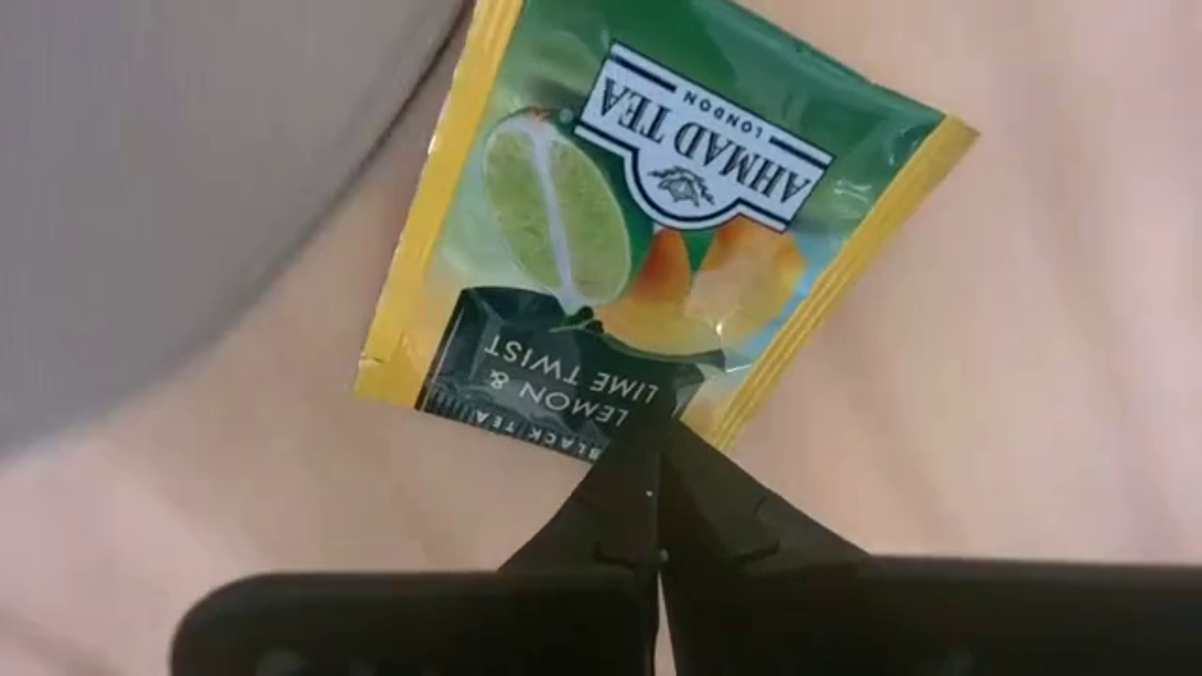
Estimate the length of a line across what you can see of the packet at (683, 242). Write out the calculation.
Physical size ≈ 5.8 cm
Opposite edges: (428, 159), (838, 294)
Apparent size = √((838 − 428)² + (294 − 159)²) = 432 px
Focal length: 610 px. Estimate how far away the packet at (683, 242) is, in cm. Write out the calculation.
Depth = focal length × physical size / apparent size = 610 × 5.8 / 432 = 8.2 cm
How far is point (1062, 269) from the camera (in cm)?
8.6
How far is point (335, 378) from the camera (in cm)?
9.0
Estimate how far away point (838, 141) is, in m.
0.07
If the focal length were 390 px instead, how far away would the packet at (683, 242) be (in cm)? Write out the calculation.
Depth = focal length × physical size / apparent size = 390 × 5.8 / 432 = 5.2 cm
